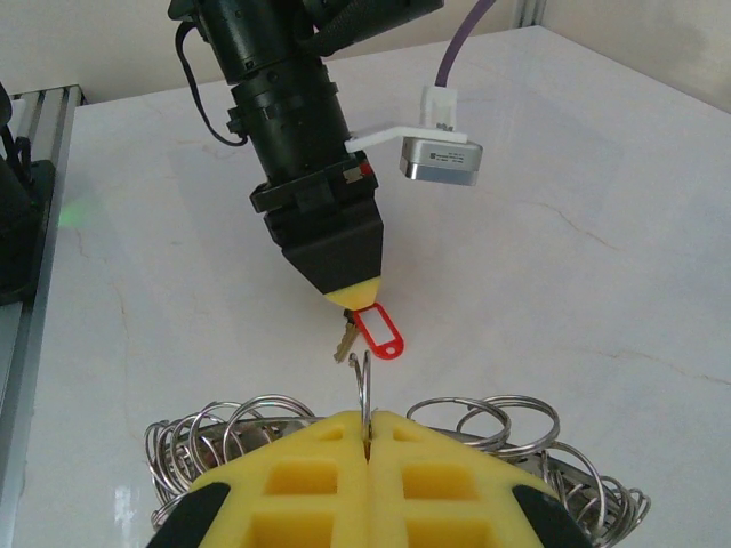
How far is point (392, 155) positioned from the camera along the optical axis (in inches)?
18.03

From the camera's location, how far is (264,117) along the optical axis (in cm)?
22.8

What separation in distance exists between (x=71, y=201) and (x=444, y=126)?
0.360 metres

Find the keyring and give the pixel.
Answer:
(363, 394)

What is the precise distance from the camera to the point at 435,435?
7.9cm

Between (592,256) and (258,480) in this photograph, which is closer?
(258,480)

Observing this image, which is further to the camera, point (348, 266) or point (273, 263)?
point (273, 263)

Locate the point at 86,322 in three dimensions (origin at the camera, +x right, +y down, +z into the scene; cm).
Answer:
(-19.6, 3.4, 31.5)

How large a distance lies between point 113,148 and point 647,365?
0.531 meters

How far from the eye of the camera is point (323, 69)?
9.47 inches

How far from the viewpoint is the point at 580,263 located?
1.124 feet

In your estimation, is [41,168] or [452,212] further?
[41,168]

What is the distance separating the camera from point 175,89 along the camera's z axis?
58.9 centimetres

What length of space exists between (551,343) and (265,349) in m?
0.187

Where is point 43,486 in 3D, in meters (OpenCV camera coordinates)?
(-0.170, 0.114, 0.237)

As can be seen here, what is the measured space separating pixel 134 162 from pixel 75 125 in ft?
0.442

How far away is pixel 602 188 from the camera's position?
408mm

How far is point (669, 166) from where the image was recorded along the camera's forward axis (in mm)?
431
